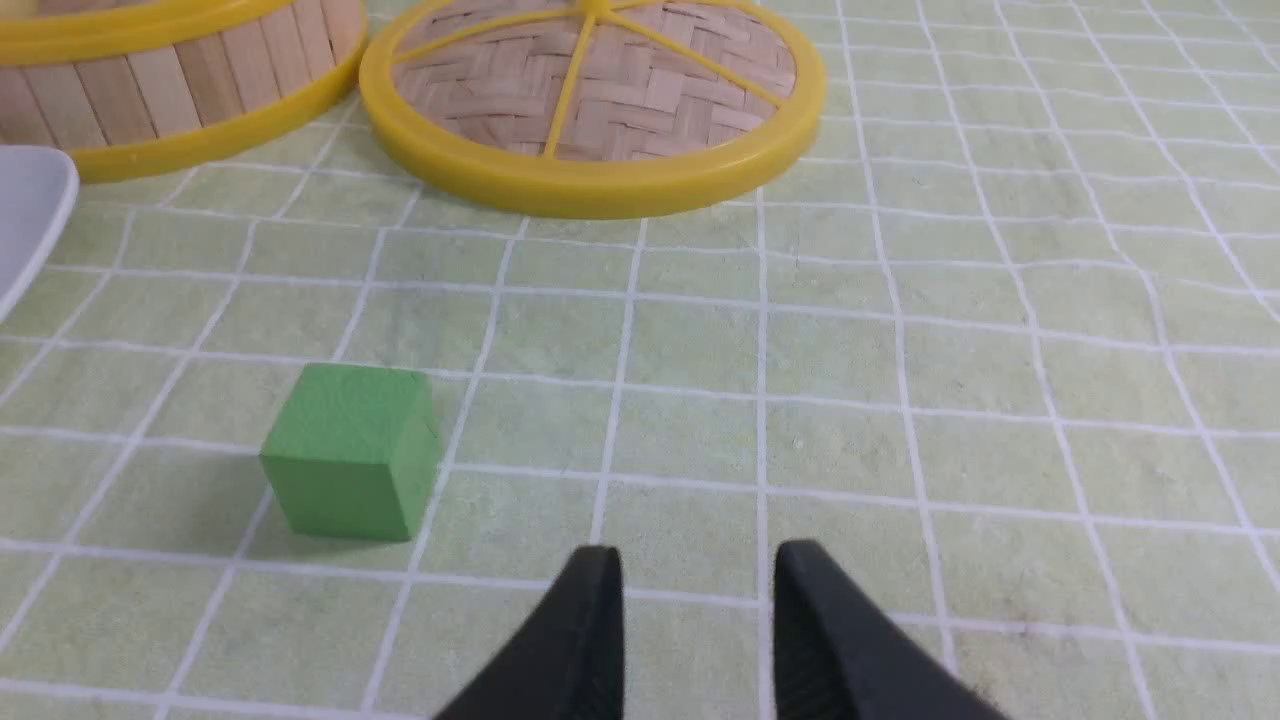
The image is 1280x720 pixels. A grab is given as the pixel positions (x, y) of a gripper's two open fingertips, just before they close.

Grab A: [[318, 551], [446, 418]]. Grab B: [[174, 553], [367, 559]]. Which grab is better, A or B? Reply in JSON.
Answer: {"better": "A", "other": "slips"}

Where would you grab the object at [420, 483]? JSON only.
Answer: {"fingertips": [[212, 486], [514, 469]]}

